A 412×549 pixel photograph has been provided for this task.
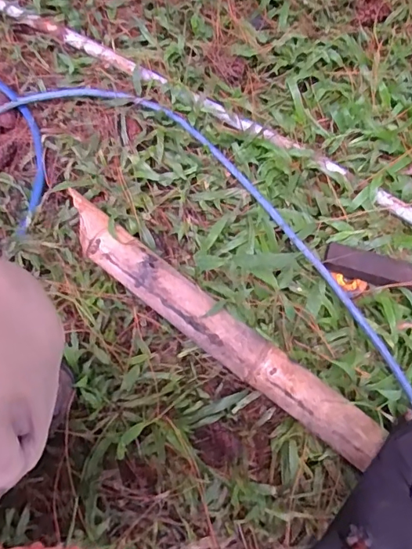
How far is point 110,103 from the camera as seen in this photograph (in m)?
0.723

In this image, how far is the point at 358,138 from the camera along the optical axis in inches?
26.72

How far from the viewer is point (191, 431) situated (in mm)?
599

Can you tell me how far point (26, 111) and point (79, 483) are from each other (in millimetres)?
520

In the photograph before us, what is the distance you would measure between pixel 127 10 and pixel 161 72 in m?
0.128

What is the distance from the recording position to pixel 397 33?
72.1 cm

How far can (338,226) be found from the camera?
0.642 meters

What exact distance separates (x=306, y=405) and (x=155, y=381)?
7.29 inches

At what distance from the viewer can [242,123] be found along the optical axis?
68.8 centimetres

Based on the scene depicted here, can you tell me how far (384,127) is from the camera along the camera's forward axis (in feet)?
2.211

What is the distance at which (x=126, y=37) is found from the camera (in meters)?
0.746

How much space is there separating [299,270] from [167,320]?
0.178 m

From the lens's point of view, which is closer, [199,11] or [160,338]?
[160,338]

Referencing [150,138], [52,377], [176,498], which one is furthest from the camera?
[150,138]

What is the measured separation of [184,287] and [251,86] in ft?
1.087

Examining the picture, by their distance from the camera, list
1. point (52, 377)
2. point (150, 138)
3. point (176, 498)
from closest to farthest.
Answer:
point (52, 377)
point (176, 498)
point (150, 138)

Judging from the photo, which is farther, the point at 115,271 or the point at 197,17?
the point at 197,17

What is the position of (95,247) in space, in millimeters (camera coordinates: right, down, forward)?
(-140, -35, 624)

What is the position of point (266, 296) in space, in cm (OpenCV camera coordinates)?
(7.7, 2.7, 61.2)

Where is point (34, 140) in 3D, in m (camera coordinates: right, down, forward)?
(-0.245, -0.194, 0.704)

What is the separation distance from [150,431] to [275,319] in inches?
7.89

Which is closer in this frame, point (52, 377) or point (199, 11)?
point (52, 377)

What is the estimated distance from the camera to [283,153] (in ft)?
2.169
